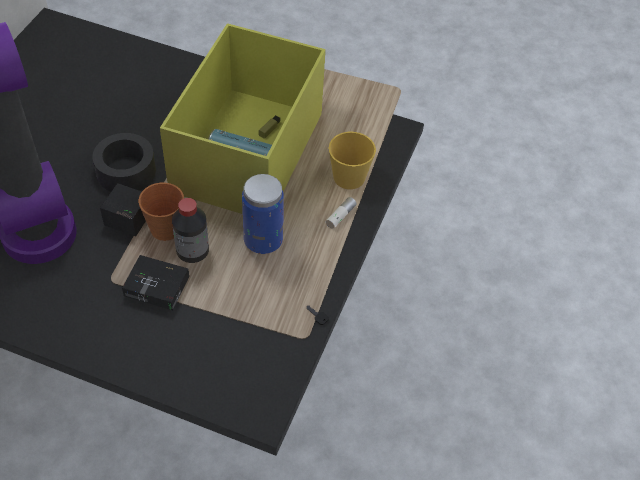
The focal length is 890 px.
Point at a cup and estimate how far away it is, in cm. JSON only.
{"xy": [351, 154], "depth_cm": 170.7}
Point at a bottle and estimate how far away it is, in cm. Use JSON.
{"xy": [190, 232], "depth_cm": 150.4}
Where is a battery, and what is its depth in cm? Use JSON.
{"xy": [341, 212], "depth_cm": 163.2}
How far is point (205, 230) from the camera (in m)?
1.531
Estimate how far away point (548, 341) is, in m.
2.306
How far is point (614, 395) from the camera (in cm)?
221.9
